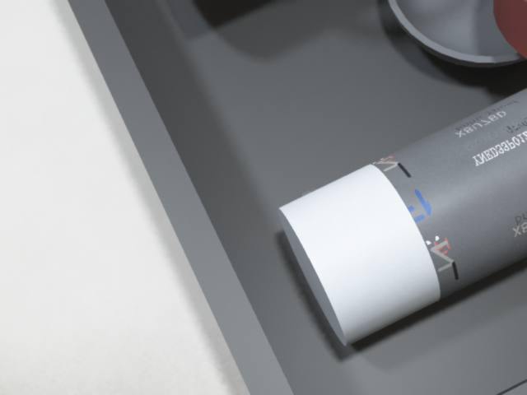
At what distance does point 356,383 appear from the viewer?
1.137ft

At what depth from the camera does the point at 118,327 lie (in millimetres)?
364

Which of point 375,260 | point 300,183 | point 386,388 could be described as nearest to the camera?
point 375,260

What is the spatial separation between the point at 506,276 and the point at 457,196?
2.69 inches

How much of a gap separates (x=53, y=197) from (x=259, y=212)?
0.095 metres

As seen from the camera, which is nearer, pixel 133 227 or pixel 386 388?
pixel 386 388

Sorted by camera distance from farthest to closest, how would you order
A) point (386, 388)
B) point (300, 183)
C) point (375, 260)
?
point (300, 183) > point (386, 388) > point (375, 260)

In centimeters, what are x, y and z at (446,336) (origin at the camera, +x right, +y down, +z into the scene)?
(7.6, 5.8, 35.0)

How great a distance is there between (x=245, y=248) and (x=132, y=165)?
67 mm

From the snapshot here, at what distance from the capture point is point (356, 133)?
380mm

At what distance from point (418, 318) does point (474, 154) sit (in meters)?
0.080

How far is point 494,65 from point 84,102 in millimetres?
188

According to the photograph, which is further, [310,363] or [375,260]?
[310,363]

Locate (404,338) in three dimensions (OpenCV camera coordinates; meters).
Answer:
(0.059, 0.059, 0.351)

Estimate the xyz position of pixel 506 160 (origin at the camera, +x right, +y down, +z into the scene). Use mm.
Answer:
(89, -13, 308)

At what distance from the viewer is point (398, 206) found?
0.306 meters

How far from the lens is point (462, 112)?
37.9 centimetres

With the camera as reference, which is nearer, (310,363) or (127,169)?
(310,363)

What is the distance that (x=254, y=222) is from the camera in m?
0.371

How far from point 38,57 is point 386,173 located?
19.0cm

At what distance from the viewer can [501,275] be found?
356mm

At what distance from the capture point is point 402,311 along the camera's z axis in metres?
0.316

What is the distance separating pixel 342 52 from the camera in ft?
1.289
